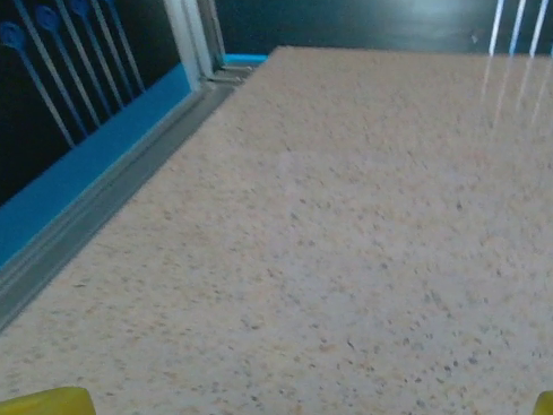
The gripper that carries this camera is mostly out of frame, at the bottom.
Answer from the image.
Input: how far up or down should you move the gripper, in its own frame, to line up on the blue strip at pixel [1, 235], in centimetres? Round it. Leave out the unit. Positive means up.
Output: -8
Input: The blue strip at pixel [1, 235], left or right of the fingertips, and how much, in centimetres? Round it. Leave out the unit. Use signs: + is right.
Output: -25
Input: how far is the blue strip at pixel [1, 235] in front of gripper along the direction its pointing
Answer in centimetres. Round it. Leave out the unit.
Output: 25
